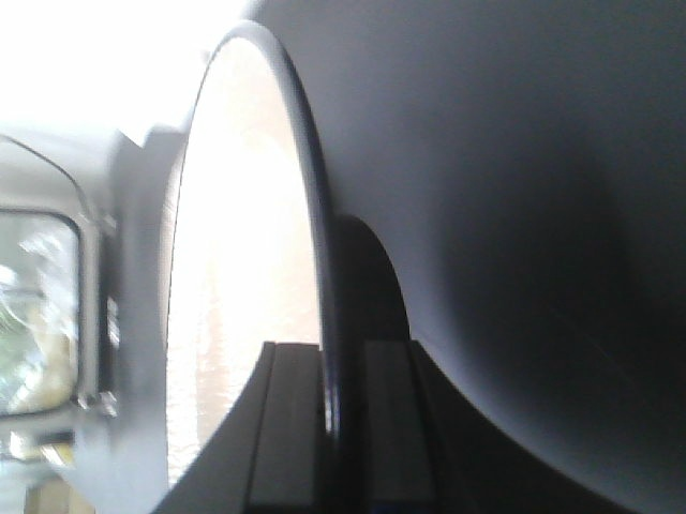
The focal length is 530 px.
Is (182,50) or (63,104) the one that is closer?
(182,50)

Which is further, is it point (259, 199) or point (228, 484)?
point (259, 199)

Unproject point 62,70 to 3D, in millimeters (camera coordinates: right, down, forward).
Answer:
(-471, -290, 904)

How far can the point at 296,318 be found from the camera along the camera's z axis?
0.204 m

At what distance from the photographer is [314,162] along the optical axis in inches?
4.53

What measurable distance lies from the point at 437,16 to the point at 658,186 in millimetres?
146

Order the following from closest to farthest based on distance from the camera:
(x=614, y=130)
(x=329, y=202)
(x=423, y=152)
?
(x=329, y=202) < (x=614, y=130) < (x=423, y=152)

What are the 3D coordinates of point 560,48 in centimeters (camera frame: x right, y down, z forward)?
(8.2, -7.3, 20.4)

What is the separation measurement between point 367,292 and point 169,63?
49.0 centimetres

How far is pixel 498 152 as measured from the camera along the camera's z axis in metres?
0.228

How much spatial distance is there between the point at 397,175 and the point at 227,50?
0.136 metres

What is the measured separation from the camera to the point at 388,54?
0.302 m

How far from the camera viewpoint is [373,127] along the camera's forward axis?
1.023 feet

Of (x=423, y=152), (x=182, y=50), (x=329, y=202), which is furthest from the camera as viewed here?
(x=182, y=50)

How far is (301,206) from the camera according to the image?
0.644ft

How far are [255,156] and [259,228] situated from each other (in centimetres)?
3.2

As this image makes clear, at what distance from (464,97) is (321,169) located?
156 mm

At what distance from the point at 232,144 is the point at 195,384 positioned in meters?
0.115

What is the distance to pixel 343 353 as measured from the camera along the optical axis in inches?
3.59

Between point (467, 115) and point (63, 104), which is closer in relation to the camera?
point (467, 115)

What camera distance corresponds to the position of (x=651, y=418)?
15.6 cm

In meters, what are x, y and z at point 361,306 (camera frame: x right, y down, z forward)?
(0.004, 0.013, 0.107)

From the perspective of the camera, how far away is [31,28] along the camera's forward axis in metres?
0.821
